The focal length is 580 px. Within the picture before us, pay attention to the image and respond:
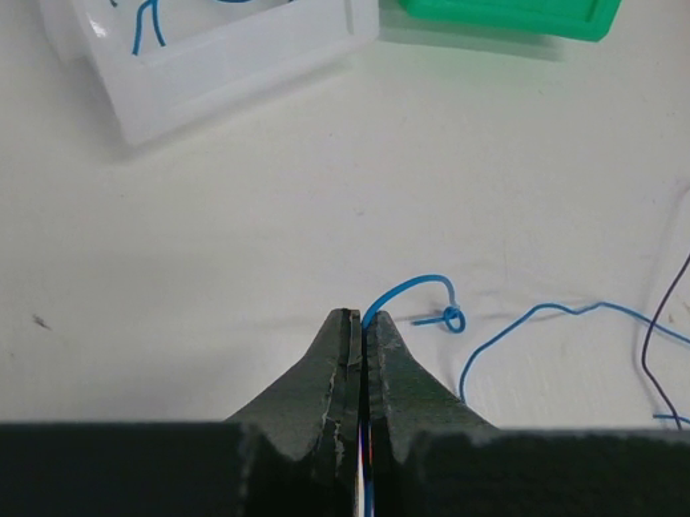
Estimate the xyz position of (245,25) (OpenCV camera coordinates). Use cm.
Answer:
(-3.8, -8.8, 21.9)

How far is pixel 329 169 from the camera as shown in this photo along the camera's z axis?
26.5cm

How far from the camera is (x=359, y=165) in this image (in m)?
0.271

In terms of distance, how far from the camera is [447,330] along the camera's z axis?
0.857 feet

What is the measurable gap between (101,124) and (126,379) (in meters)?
0.103

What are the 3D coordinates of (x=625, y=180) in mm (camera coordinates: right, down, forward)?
(162, -45, 324)

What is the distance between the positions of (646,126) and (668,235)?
0.231 feet

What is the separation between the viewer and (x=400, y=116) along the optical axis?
0.286 metres

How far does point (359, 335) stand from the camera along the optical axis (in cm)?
12.1

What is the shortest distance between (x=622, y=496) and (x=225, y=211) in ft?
0.738

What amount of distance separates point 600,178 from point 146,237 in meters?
0.241

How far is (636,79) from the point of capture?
1.155ft

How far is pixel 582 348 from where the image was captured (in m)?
0.282

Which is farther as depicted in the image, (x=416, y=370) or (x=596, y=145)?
(x=596, y=145)

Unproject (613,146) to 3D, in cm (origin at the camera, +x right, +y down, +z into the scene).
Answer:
(15.7, -6.5, 32.9)

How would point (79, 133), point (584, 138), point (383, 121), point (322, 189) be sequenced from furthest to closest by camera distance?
point (584, 138)
point (383, 121)
point (322, 189)
point (79, 133)

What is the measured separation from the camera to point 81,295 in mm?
218

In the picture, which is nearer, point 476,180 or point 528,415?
point 528,415

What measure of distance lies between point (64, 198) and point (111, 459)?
0.216 meters

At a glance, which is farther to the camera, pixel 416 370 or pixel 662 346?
pixel 662 346

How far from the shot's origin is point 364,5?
243 millimetres

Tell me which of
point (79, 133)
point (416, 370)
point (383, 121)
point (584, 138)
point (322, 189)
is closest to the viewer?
point (416, 370)

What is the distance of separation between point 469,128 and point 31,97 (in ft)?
0.658
